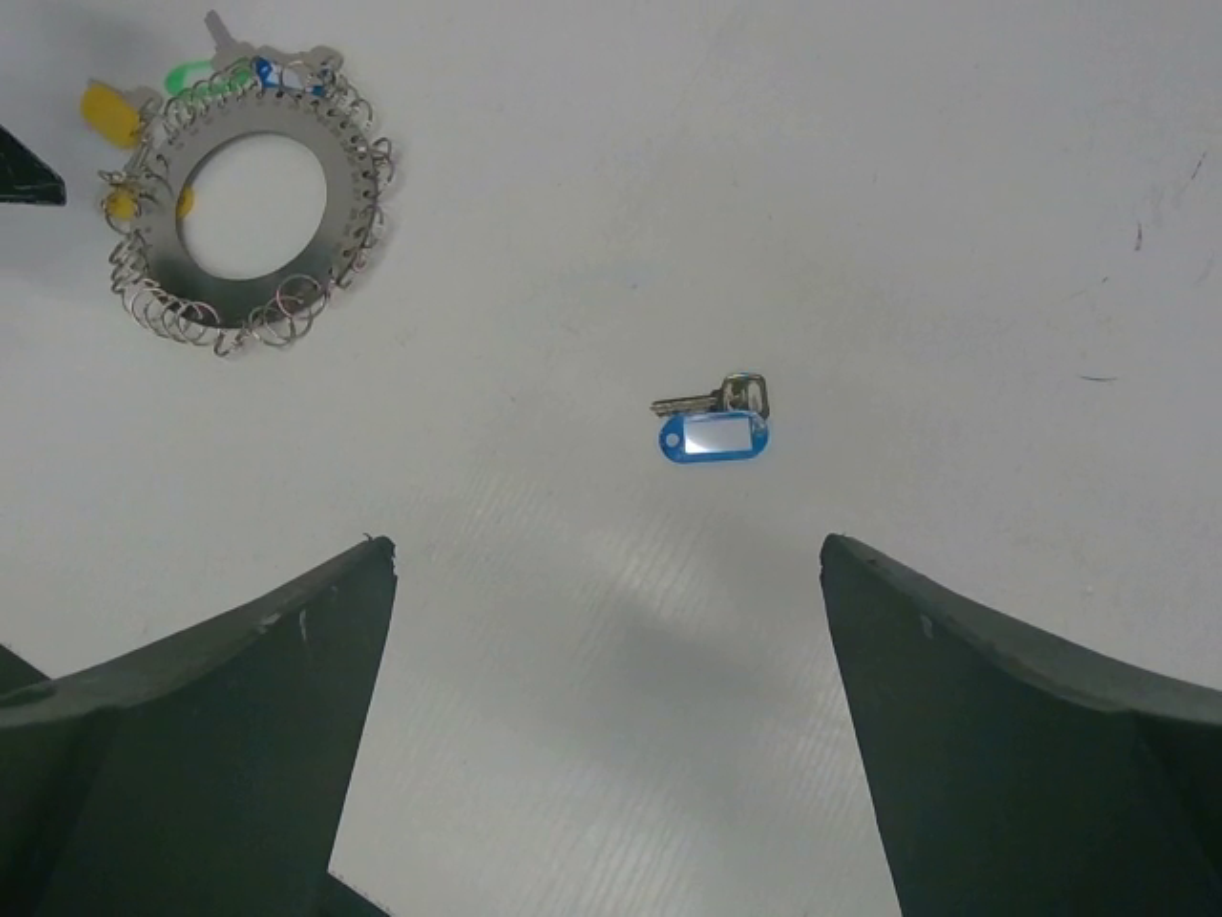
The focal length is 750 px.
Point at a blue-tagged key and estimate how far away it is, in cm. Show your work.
Pixel: (718, 434)
Edge pixels: (659, 439), (768, 434)
Span in the image = sqrt((768 - 659)^2 + (439 - 434)^2) = 109 px
Actual span ≈ 4.9 cm
Distance from the camera = focal length * actual span / span in the image = 750 * 4.9 / 109 = 33.7 cm
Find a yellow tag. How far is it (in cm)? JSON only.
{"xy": [107, 113], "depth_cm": 42.1}
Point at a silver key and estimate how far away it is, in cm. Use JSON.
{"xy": [745, 390], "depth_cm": 34.0}
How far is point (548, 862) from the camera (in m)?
0.313
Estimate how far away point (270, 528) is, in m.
0.360
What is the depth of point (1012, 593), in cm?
30.7
